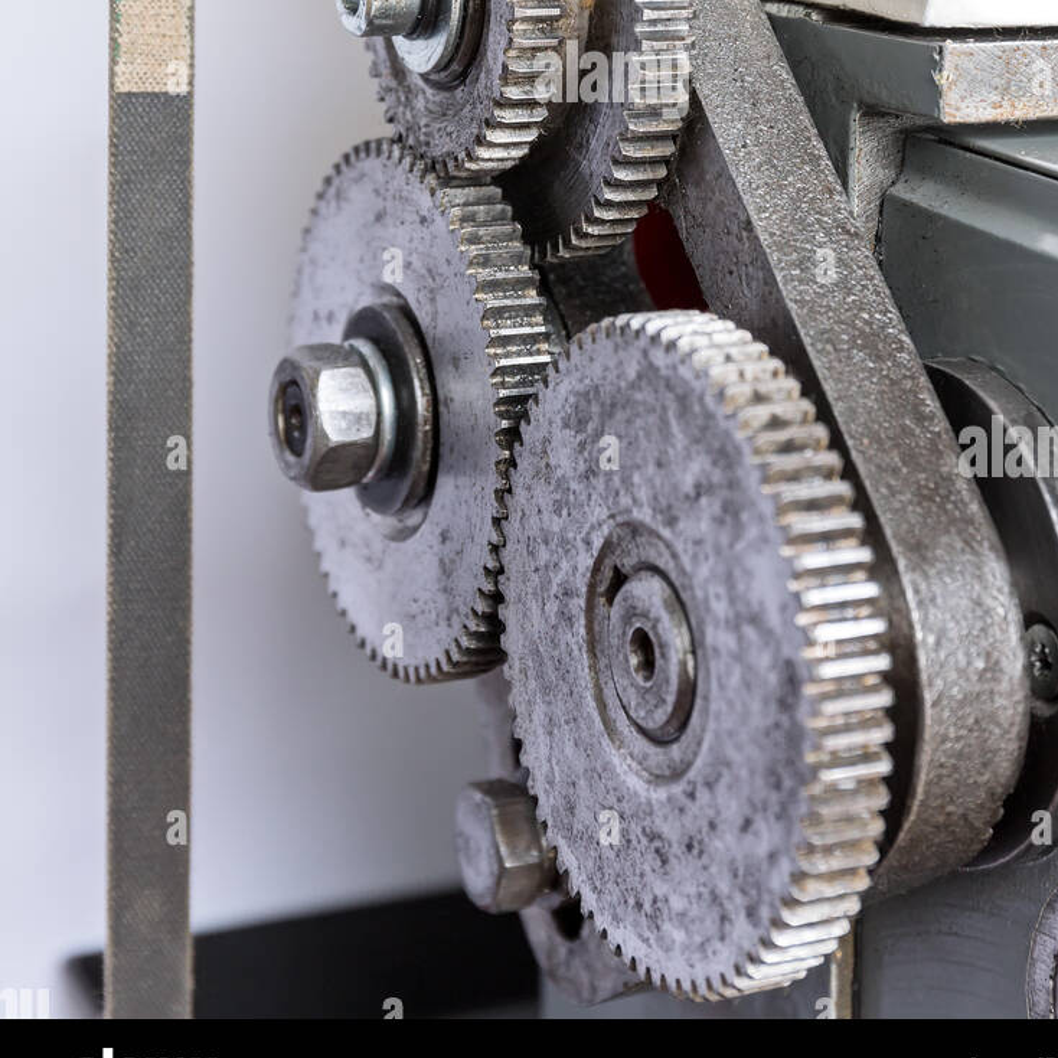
> How broad is the bolt seen at (332, 414) (inches)?
0.7
> Out of the large gear seen at (696, 656) and the screw head seen at (502, 846), which has the greater longest dimension?
large gear
> Please report the distance between the lens and the screw head seen at (502, 846). Measure in inches.
15.6
